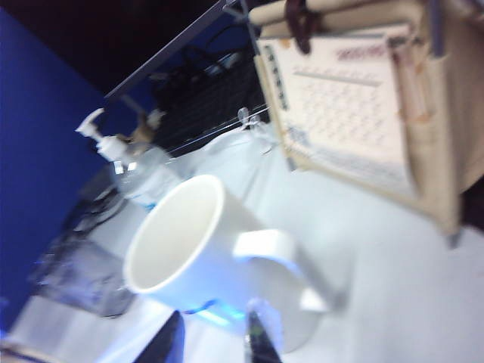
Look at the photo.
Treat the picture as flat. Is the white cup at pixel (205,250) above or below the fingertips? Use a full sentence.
In the picture, the white cup at pixel (205,250) is above the fingertips.
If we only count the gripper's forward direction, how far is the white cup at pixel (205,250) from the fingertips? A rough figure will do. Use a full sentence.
The approach-axis offset between the TCP and the white cup at pixel (205,250) is 71mm.
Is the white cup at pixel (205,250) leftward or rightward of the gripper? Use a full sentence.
To grasp the white cup at pixel (205,250), the jaws have to slide left.
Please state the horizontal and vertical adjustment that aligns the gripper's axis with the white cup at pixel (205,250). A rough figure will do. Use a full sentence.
Aligning the claw with the white cup at pixel (205,250) in the end effector's frame takes 14mm left and 43mm down.
